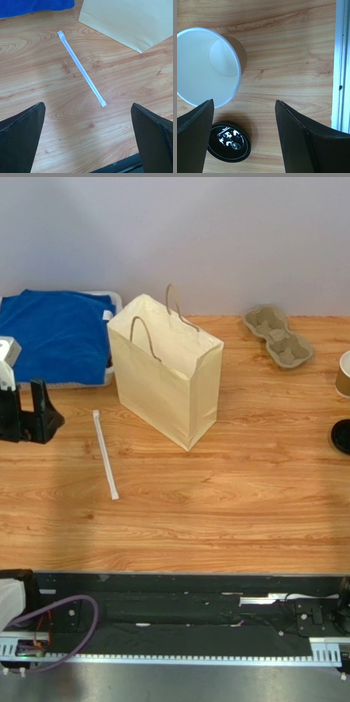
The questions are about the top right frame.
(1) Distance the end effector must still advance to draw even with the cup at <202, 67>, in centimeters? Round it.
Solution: 9 centimeters
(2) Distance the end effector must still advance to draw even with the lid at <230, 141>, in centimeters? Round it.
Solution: 2 centimeters
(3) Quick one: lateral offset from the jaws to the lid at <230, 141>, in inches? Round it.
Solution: left: 1 inch
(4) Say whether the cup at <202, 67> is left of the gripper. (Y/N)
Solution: Y
